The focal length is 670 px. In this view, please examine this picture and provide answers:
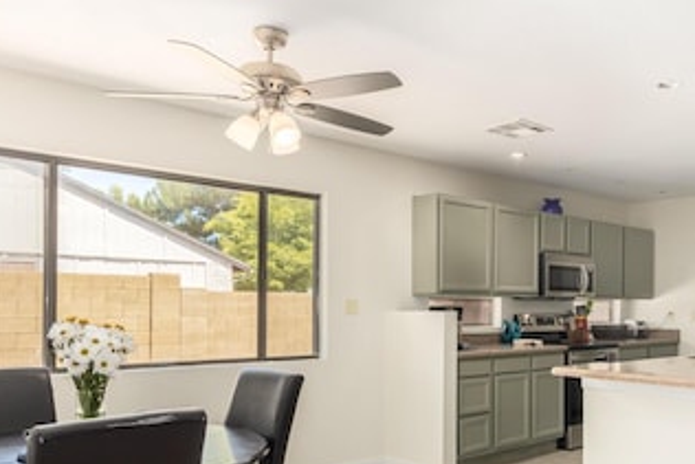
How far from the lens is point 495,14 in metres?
2.76

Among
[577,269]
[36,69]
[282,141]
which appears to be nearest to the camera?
[282,141]

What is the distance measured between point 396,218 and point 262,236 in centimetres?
111

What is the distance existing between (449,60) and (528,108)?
921mm

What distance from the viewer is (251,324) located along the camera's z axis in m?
4.67

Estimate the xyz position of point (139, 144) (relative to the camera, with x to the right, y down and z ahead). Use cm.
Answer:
(-116, -49, 431)

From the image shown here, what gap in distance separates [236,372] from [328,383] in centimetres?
69

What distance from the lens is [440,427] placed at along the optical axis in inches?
182

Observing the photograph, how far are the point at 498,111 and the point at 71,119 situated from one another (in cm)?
239

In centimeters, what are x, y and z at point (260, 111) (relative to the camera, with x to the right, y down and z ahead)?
(-34, -50, 300)

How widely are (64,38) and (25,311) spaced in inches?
57.2

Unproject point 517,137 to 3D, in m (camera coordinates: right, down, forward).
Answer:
(1.22, -0.67, 4.67)

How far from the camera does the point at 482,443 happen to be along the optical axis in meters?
4.80

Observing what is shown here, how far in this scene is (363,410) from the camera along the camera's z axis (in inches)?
198

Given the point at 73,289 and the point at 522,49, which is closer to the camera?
the point at 522,49

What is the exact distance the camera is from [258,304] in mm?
4706

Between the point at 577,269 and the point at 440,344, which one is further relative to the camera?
the point at 577,269

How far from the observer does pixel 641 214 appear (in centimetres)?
720

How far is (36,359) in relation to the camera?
12.8ft

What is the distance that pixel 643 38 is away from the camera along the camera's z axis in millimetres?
2861

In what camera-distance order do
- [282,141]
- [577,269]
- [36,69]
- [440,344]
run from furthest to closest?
[577,269] > [440,344] > [36,69] > [282,141]

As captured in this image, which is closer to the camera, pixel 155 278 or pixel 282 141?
pixel 282 141

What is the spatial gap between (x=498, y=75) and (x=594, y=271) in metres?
3.42
